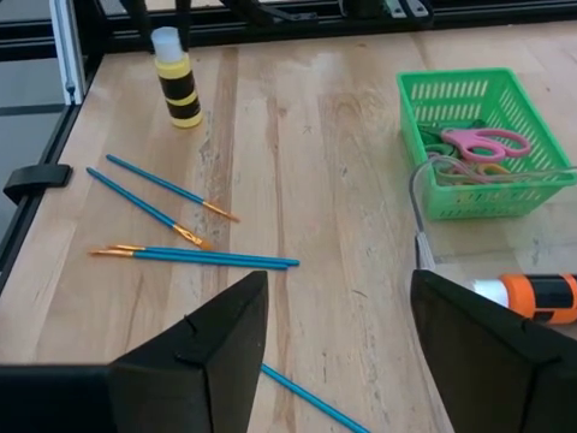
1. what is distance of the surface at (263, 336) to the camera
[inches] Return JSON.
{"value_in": 3.8}
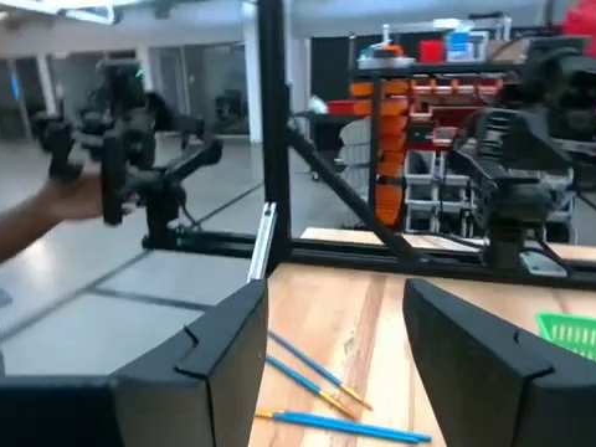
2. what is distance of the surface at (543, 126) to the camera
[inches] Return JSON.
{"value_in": 16.8}
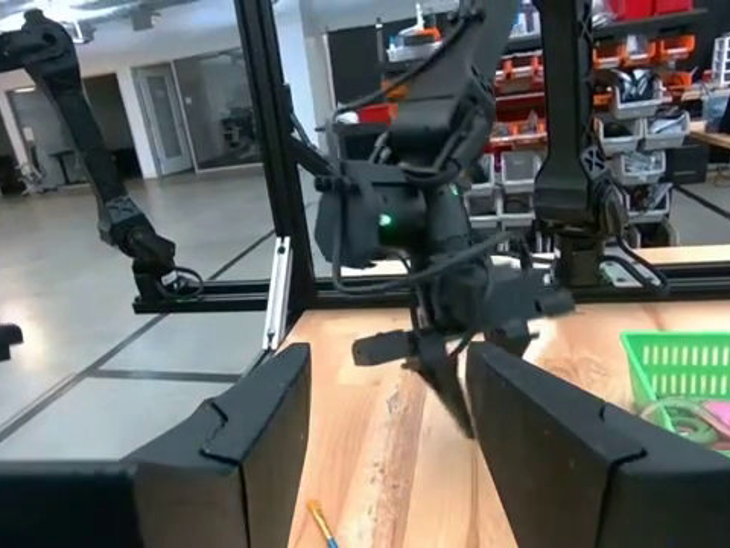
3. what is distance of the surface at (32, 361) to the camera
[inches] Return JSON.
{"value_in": 98.3}
